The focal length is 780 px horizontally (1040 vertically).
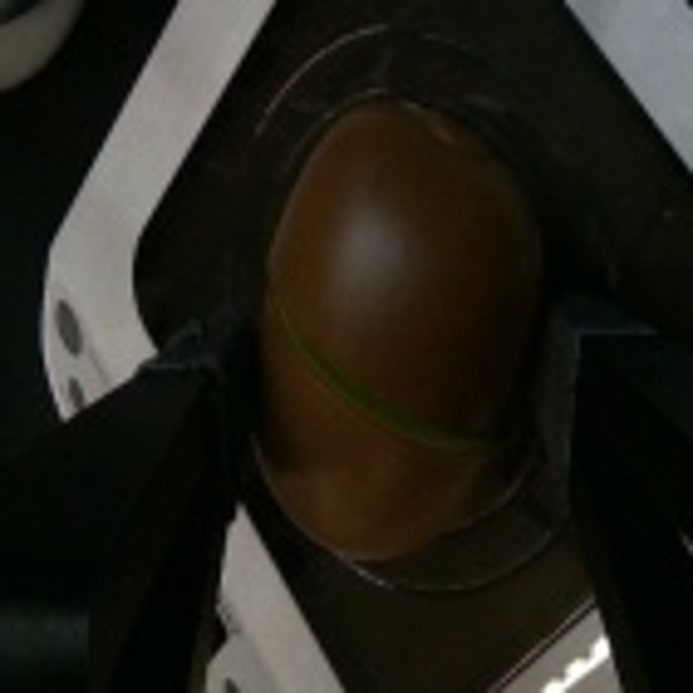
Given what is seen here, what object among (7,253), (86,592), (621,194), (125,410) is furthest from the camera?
(7,253)

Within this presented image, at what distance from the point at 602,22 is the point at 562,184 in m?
0.03

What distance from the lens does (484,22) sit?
6.34 inches

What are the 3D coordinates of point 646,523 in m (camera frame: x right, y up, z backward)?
(0.045, -0.020, -0.117)

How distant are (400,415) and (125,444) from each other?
0.05 metres

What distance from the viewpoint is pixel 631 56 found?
0.482ft

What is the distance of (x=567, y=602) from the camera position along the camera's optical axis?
0.17 metres

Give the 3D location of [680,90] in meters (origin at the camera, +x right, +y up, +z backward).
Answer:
(0.064, 0.037, -0.144)

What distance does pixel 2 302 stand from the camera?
0.865 ft

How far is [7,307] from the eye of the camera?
0.26m

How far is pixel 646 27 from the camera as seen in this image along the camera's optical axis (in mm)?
145

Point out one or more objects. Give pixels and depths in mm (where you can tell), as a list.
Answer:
- white stove [656,27]: 145 mm
- brown kiwi [400,341]

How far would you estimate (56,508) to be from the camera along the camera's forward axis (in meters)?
0.08

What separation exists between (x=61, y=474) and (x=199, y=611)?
3.4cm

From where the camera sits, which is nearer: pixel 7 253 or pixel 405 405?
pixel 405 405

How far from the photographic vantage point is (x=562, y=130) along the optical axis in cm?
15.6

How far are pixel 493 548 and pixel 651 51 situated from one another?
0.281 ft
